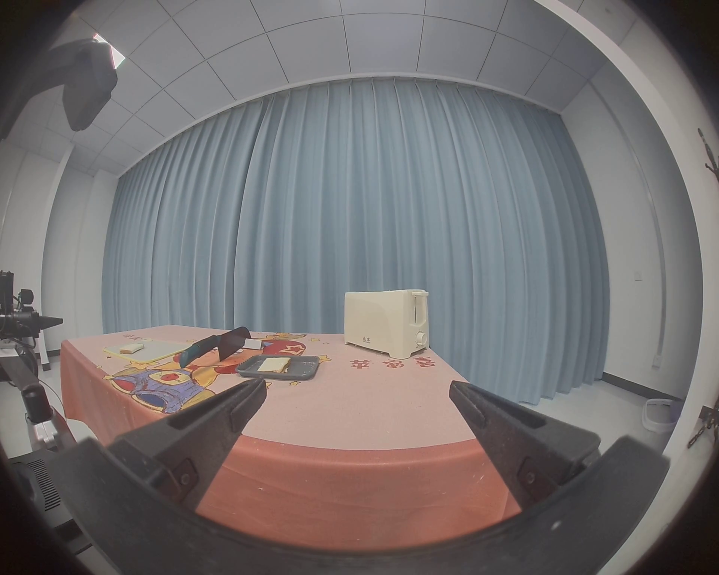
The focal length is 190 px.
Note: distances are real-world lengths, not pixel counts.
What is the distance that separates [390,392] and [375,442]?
0.117 m

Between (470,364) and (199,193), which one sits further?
(199,193)

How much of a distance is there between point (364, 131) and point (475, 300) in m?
1.468

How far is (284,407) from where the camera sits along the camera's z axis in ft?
0.770

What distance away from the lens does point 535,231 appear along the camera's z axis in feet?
3.609

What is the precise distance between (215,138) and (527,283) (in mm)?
3027

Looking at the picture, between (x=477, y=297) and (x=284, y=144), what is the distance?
6.001 ft

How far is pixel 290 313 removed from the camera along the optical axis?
1227mm

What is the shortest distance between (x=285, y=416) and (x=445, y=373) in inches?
11.25

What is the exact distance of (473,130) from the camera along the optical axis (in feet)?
3.865

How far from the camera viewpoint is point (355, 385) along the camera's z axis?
1.015 feet

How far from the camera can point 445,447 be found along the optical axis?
0.152 meters

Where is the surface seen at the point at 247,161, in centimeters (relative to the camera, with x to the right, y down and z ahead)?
(-91.8, -103.9, 131.2)

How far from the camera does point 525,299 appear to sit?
1.098 meters

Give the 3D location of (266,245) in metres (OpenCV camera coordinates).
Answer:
(-0.637, -0.295, 1.270)

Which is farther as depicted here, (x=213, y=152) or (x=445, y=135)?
(x=213, y=152)

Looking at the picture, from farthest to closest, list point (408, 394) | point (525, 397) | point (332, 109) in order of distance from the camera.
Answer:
point (332, 109) > point (525, 397) > point (408, 394)

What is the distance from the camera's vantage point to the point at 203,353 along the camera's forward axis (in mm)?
315

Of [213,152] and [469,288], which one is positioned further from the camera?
[213,152]

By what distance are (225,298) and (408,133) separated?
1.839 m

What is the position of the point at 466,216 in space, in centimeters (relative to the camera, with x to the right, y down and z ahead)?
(72.7, -47.7, 117.1)

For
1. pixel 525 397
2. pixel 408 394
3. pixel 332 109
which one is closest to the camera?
pixel 408 394

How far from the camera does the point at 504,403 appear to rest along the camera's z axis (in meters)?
0.063
